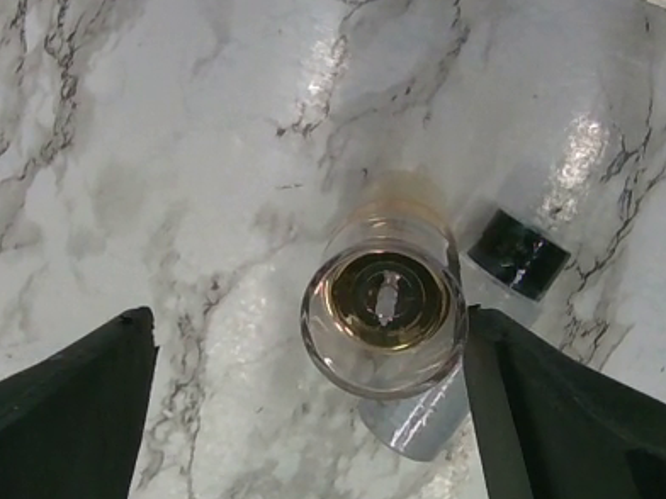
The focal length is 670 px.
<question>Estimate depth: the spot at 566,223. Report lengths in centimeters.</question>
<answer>It's 24.5 cm away.</answer>
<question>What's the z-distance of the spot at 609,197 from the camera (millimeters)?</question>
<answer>Estimated at 241 mm.</answer>
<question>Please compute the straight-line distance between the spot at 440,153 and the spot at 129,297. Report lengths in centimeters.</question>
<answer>They're about 13.5 cm apart.</answer>
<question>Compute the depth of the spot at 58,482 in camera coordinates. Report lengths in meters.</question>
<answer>Maybe 0.099 m.</answer>
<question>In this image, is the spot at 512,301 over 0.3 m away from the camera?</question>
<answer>no</answer>
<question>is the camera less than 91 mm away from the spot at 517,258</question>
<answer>no</answer>
